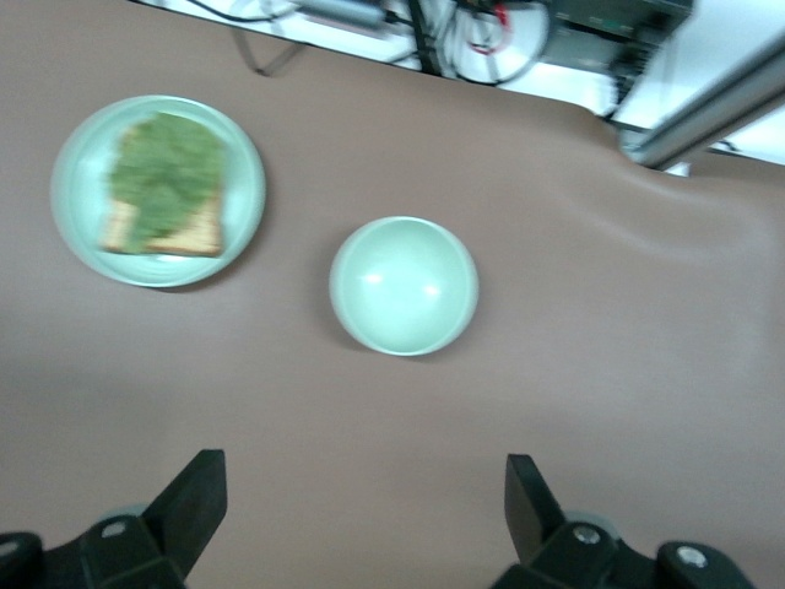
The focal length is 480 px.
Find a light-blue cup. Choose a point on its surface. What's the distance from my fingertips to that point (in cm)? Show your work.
Where the fingertips would meet: at (366, 479), depth: about 16.4 cm
Light-blue cup: at (405, 288), depth: about 50.4 cm
Forward = object depth - fingertip depth = 50.4 - 16.4 = 34.0 cm
Right of the fingertips: about 2.0 cm
Down from the fingertips: about -7.4 cm
Total distance = sqrt(forward^2 + right^2 + down^2) = sqrt(34.0^2 + 2.0^2 + (-7.4)^2) = 34.9 cm
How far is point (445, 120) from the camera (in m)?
0.536
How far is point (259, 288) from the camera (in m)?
0.500
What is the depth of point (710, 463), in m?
0.522
